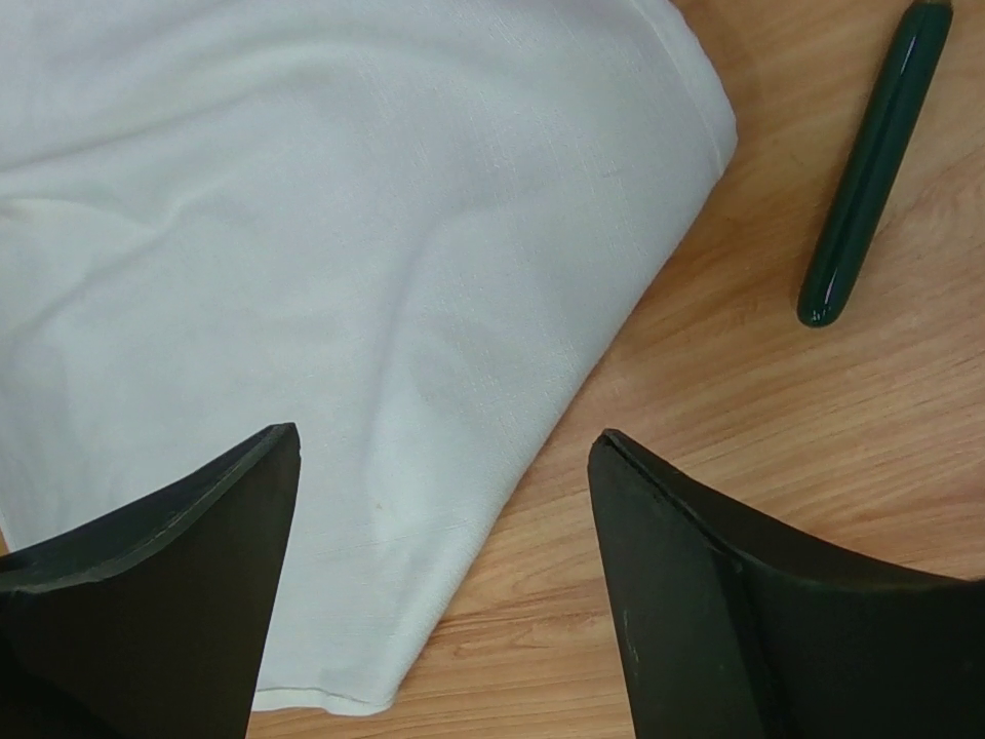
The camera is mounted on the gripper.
Input: How much more must the gripper move forward for its fingers to be level with the cloth near column 243, row 214 (inches)? A rough figure will do. Use a full sentence.
Output: Along the tool axis, the cloth near column 243, row 214 sits beyond the tool tip by 6 inches.
Input: Does aligning the hand with the cloth near column 243, row 214 involve moving right?
Output: no
